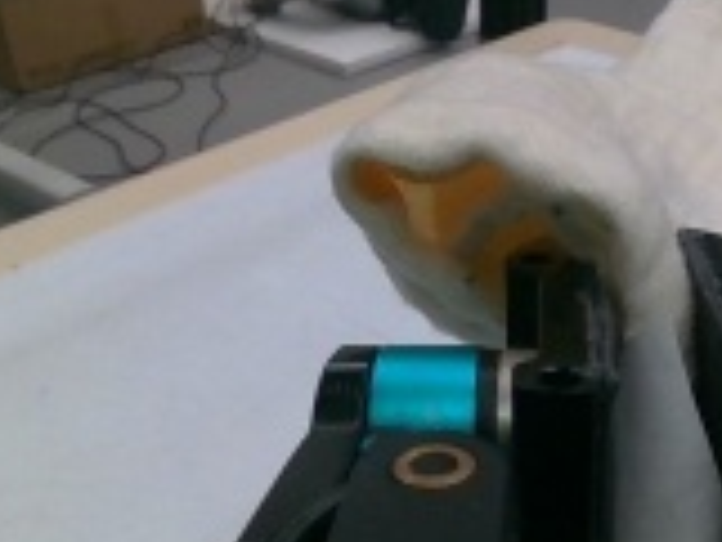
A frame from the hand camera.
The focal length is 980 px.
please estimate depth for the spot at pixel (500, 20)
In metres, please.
1.61 metres.
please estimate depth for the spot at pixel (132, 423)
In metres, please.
0.37 metres.
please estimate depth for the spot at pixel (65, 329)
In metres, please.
0.42 metres.
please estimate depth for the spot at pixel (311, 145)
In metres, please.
0.56 metres.
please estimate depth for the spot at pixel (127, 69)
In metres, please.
2.56 metres.
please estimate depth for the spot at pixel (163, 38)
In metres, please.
2.65 metres.
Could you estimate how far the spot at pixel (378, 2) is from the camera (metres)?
2.65 metres.
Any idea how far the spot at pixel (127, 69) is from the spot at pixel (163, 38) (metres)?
0.15 metres.
